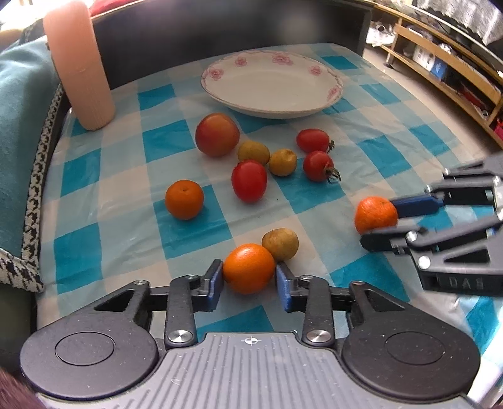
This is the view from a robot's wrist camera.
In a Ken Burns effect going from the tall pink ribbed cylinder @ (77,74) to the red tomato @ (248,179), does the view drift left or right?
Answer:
right
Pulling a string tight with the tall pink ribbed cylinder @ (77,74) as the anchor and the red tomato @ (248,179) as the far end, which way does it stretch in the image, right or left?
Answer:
right
